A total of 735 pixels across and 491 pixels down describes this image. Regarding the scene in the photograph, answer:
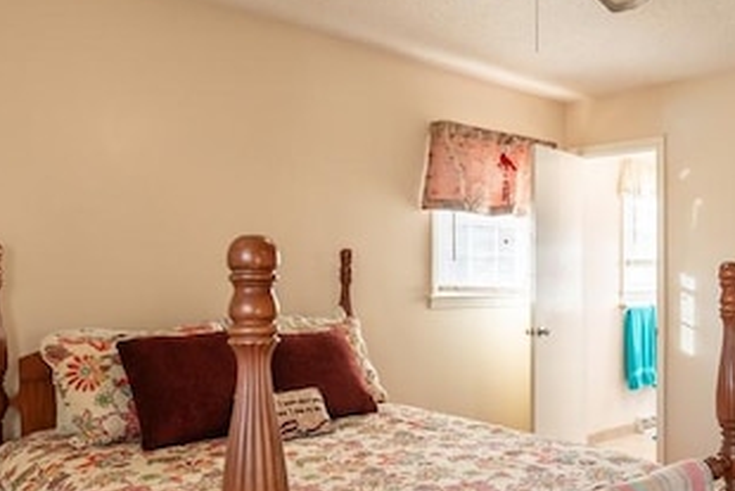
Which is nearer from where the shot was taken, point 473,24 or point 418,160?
point 473,24

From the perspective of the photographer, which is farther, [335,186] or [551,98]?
[551,98]

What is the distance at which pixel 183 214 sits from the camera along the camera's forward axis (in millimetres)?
3251

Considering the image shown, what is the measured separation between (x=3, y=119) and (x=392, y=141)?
1735mm

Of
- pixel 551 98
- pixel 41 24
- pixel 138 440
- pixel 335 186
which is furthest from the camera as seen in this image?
pixel 551 98

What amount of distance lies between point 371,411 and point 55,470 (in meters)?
1.09

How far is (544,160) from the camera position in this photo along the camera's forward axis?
164 inches

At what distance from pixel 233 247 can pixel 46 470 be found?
1515 millimetres

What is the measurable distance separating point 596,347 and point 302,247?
2465 mm

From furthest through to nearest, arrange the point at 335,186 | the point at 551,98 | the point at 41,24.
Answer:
the point at 551,98 > the point at 335,186 > the point at 41,24

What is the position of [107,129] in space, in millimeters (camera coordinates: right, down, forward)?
(-980, -444, 3100)

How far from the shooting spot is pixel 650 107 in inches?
166

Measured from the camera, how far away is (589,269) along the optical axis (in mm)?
4671

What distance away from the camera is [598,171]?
4.82 metres

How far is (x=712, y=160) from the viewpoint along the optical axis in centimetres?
388

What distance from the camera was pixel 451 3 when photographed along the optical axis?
315cm

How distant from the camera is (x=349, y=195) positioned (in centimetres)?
373

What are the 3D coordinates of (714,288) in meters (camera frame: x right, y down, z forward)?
(1.97, 0.24, 3.84)

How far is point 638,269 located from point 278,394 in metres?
3.74

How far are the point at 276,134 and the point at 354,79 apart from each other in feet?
1.79

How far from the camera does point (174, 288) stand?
10.5ft

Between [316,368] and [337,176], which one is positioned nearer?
[316,368]

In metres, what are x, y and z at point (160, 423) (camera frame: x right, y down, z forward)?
(-0.63, 0.57, 2.42)
